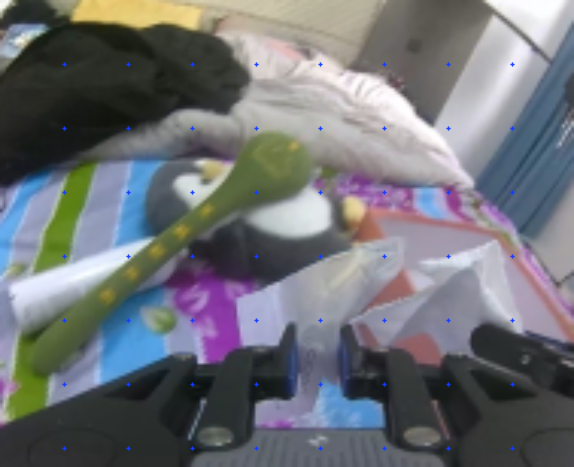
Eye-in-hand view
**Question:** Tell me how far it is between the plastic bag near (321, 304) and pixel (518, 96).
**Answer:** 2.58 m.

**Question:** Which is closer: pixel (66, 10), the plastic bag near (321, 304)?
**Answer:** The plastic bag near (321, 304).

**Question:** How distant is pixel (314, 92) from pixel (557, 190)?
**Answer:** 1.97 m.

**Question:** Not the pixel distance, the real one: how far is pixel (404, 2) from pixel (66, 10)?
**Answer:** 1.91 m.

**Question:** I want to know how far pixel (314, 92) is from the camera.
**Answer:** 1.02 m.

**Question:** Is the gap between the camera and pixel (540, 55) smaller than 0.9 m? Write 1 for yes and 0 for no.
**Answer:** 0

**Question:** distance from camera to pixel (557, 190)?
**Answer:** 1.88 m.

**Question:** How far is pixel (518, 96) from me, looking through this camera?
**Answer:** 1.92 m.

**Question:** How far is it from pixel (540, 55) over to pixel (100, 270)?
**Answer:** 2.64 m.

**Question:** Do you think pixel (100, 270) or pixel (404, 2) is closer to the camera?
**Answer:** Pixel (100, 270).

